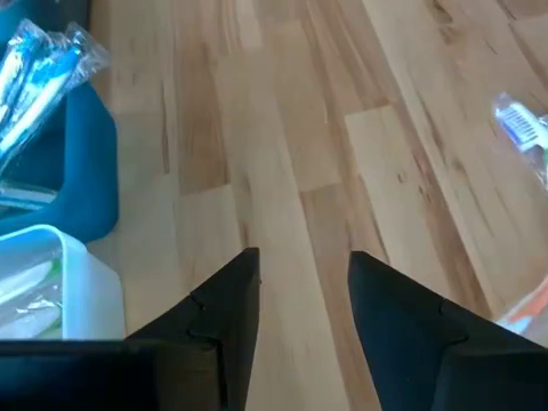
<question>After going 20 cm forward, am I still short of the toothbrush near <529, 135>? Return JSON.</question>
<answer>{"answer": false}</answer>
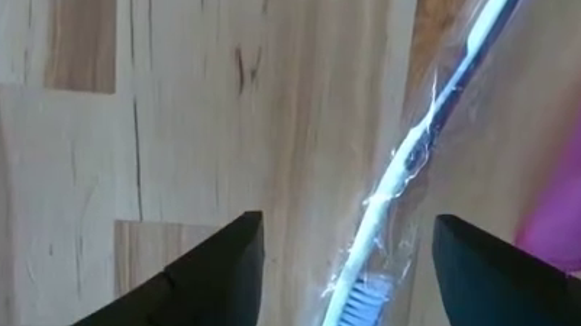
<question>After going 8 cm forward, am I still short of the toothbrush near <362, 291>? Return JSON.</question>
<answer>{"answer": false}</answer>
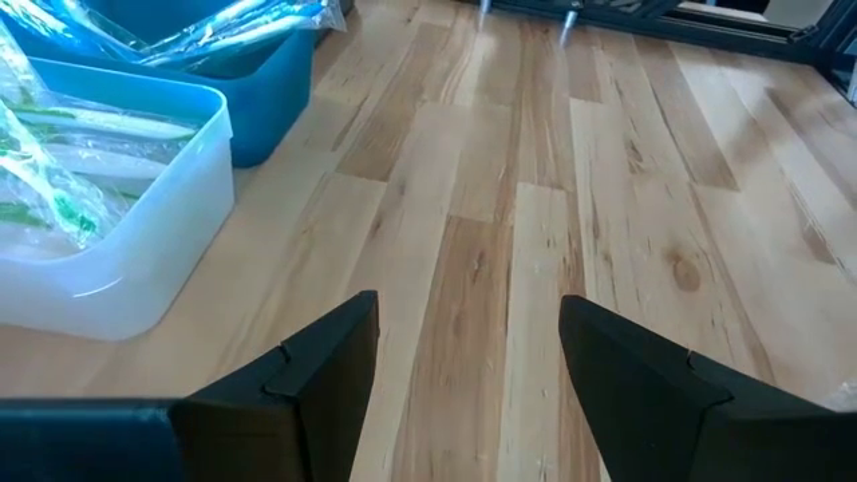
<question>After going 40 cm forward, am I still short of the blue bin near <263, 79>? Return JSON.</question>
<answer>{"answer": false}</answer>
